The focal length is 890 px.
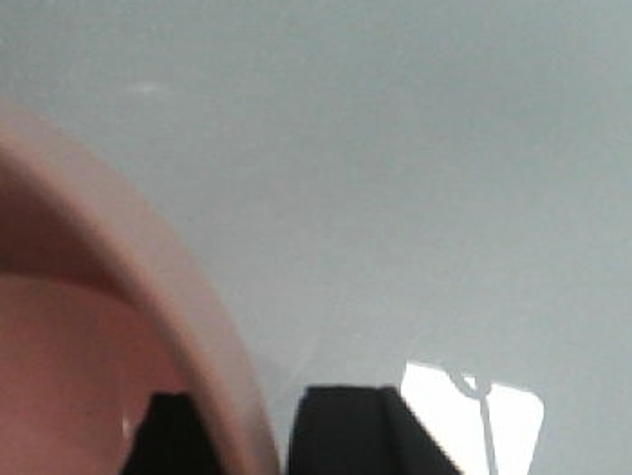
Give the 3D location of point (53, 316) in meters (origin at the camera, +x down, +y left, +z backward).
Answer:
(0.014, 0.046, -0.152)

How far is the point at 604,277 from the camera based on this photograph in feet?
0.703

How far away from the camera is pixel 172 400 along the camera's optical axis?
113mm

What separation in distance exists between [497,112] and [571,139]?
0.018 meters

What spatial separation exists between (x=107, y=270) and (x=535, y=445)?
0.120 m

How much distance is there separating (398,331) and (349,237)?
0.084 ft

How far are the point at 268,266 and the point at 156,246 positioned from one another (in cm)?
4.7

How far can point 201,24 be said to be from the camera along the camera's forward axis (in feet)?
0.683

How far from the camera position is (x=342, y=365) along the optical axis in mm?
217

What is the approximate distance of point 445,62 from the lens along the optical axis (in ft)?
0.685

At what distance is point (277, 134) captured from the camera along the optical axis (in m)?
0.211

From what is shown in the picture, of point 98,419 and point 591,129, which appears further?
point 591,129

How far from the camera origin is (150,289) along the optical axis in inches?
6.04

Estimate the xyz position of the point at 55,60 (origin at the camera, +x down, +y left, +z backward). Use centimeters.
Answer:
(-4.3, 6.3, -20.9)

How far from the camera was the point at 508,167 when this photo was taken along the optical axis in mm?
211

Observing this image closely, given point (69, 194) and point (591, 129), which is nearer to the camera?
point (69, 194)

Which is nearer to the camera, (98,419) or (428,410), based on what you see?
(98,419)

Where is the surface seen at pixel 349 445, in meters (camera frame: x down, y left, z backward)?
(0.024, -0.004, -0.104)

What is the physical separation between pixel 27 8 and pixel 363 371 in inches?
4.68

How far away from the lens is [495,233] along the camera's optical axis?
21.3cm

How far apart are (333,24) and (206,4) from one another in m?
0.030
